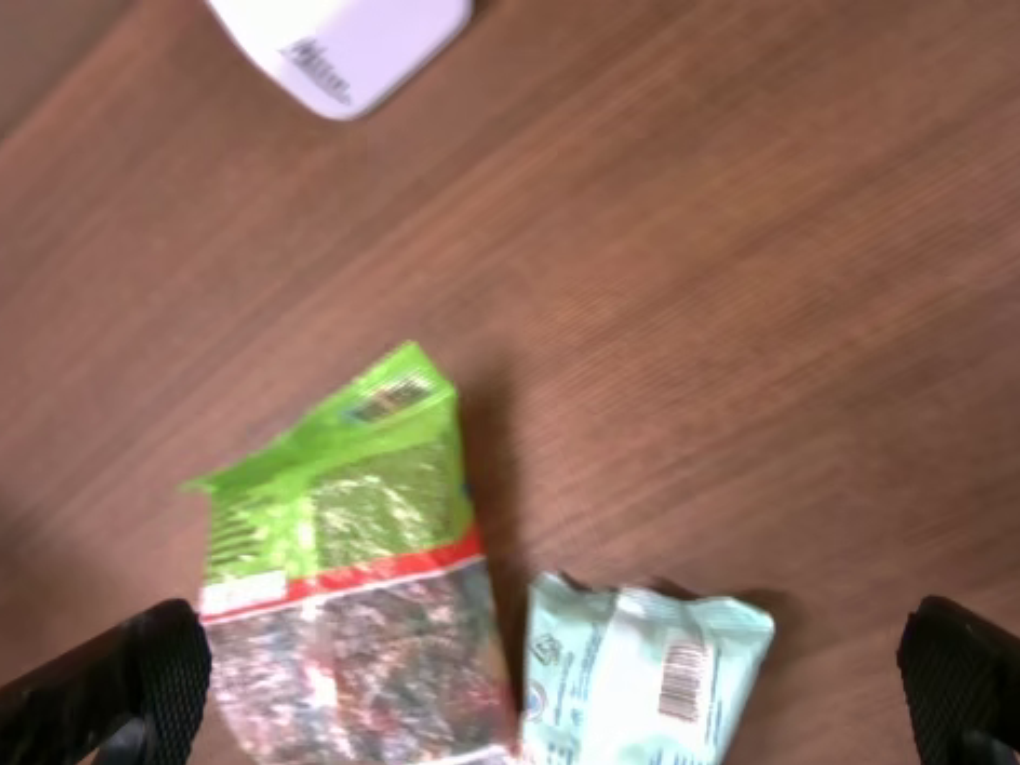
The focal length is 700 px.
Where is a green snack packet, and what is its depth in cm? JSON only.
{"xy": [640, 660], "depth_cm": 23.4}
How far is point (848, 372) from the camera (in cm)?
23.8
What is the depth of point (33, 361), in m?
0.408
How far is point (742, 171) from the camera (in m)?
0.259
